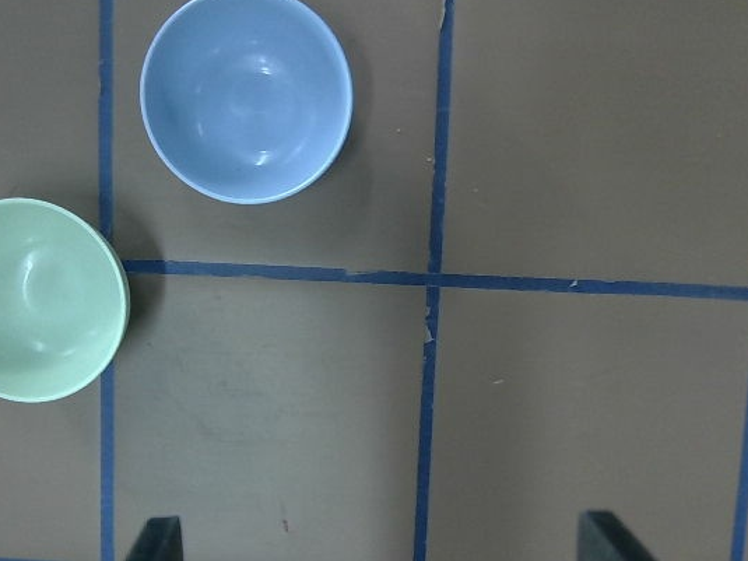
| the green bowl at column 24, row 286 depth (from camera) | 47 cm |
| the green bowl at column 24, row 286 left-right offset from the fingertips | 23 cm to the left |
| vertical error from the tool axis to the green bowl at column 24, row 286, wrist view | 3 cm up |
